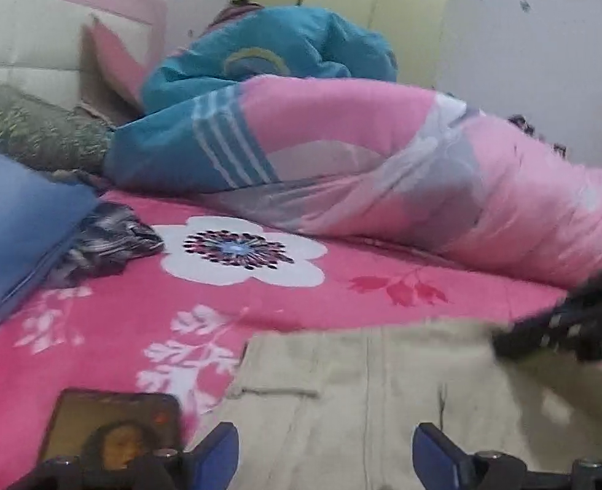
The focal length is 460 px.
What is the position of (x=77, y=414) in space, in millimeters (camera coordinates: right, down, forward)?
(-123, 87, 216)

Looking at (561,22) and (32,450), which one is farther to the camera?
(561,22)

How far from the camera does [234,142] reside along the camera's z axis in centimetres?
66.4

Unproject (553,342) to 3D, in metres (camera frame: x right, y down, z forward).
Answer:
(0.135, 0.048, 0.215)

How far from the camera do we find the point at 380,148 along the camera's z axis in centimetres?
67.1

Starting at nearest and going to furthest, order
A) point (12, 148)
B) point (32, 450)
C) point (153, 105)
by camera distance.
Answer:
point (32, 450), point (12, 148), point (153, 105)

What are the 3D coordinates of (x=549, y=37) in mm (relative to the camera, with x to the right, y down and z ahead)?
(1416, -1297, 2233)

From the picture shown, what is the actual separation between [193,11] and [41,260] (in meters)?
1.763

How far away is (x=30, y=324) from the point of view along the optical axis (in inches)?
11.87

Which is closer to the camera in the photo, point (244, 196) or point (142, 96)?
point (244, 196)

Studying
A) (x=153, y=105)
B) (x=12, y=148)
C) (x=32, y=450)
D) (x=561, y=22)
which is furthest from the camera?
(x=561, y=22)

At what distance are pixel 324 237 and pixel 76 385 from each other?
49.3cm

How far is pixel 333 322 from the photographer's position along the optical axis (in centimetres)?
42.8

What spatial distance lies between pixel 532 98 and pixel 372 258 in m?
2.280

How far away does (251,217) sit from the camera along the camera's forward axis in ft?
2.317

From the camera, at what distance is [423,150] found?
25.84 inches

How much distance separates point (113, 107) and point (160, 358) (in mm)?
1016

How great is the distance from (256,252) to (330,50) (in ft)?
1.589

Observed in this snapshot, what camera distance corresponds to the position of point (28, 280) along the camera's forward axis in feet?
1.096

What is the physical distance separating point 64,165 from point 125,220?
13.50 inches

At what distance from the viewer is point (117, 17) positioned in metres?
1.195

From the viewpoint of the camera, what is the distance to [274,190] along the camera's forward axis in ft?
2.287

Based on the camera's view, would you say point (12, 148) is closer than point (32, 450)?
No
